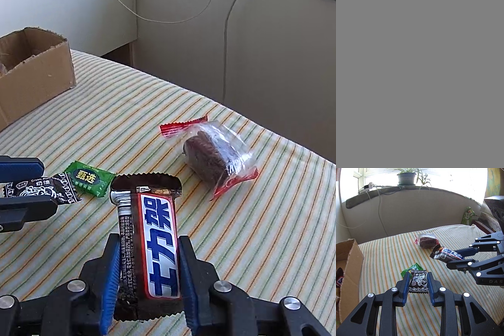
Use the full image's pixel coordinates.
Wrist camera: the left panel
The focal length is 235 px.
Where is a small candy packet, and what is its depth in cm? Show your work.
Position in the image: (89, 180)
Edge pixels: (83, 193), (92, 166)
Span in the image = √((92 − 83)² + (193 − 166)²) = 28 px
Real span ≈ 2.3 cm
Depth = focal length × real span ÷ span in the image = 235 × 2.3 ÷ 28 = 19.3 cm
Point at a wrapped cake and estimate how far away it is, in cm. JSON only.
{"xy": [215, 158], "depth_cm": 16.2}
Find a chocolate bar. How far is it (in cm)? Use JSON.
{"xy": [157, 242], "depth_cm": 10.8}
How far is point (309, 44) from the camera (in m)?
0.333
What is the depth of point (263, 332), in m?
0.062
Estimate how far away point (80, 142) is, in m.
0.209
